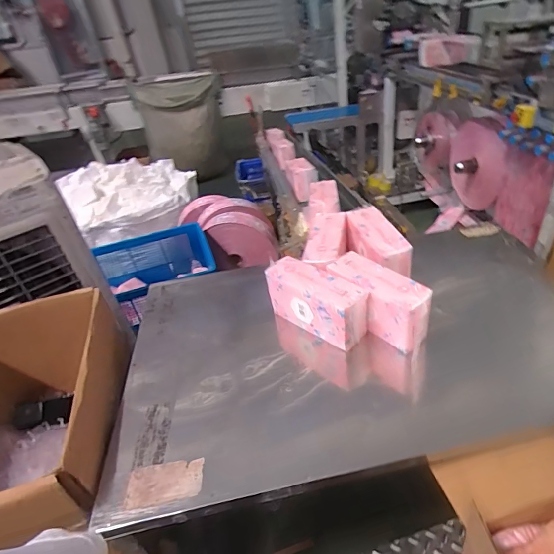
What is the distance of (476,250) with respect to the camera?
115.2 centimetres

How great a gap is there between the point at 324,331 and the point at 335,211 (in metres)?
0.450

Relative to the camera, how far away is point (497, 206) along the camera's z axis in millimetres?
1876

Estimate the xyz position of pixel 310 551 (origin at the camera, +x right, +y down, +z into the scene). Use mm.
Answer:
(109, 886, 1209)

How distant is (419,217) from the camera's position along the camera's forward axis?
106.40 inches

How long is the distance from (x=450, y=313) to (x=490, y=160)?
119.1 cm

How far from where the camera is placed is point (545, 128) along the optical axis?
1461 mm

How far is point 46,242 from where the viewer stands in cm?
115.5

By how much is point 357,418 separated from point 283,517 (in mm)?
538

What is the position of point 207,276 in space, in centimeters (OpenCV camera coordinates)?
(-19.7, 0.3, 120.4)

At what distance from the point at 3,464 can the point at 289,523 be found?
2.770 ft

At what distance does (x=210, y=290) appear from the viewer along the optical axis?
1.145 meters

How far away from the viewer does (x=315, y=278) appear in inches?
36.09

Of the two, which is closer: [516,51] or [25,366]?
[25,366]

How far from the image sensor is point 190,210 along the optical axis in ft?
7.953

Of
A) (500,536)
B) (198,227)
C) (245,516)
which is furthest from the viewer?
(198,227)

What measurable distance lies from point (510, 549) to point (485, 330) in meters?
0.620

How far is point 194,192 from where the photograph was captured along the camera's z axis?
2853 millimetres

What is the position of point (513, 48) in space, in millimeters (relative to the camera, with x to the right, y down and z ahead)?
(987, -946, 1602)

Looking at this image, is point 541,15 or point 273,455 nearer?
point 273,455

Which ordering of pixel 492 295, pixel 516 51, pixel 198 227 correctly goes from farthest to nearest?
pixel 198 227, pixel 516 51, pixel 492 295

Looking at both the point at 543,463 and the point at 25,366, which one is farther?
the point at 25,366

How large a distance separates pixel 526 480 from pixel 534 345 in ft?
1.471
